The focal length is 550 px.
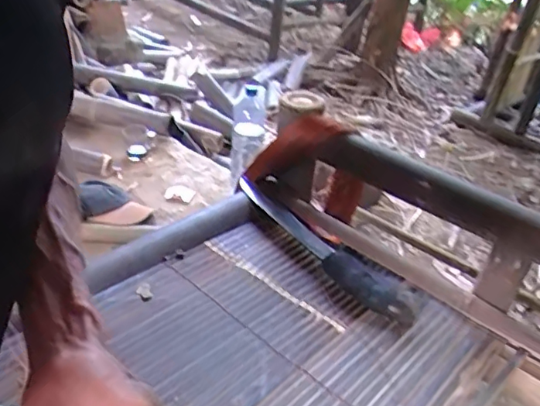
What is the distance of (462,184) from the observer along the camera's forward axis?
2.488 feet

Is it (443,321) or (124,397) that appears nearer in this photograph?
(124,397)

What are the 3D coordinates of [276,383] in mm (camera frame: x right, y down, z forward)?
(7, 193, 585)

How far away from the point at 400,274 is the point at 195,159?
3.235 feet

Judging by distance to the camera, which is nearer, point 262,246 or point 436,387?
point 436,387

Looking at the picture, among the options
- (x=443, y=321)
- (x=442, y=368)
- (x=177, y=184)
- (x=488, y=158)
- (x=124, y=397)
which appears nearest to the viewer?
(x=124, y=397)

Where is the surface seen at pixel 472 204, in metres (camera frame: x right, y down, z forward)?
(0.265, 0.003, 0.717)

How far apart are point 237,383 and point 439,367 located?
23.6 cm

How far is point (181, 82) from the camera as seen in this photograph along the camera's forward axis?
2.301 metres

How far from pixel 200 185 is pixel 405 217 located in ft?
2.668

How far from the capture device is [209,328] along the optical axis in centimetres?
65.5

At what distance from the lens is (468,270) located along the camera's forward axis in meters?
1.462

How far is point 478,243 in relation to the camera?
178.0 centimetres

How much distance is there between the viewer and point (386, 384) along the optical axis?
586 mm

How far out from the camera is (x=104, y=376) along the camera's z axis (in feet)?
1.031

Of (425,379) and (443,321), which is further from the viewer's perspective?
(443,321)

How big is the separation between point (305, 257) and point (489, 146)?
1.979 m

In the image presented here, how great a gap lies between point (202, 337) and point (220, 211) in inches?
9.04

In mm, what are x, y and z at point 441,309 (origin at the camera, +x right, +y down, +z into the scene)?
(229, 142, 731)

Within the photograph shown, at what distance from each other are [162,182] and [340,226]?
77.8cm

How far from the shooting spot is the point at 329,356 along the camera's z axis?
62.0 centimetres

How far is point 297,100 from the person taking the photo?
2.744 ft

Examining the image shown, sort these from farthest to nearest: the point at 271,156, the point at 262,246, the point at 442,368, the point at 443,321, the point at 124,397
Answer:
1. the point at 271,156
2. the point at 262,246
3. the point at 443,321
4. the point at 442,368
5. the point at 124,397
